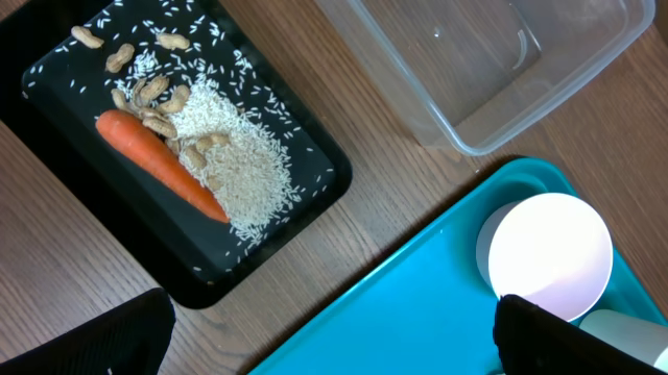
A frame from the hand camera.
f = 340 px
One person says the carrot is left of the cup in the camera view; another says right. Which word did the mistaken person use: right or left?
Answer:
Right
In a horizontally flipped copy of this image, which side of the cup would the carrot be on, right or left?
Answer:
Right
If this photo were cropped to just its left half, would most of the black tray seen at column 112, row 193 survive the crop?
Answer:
Yes
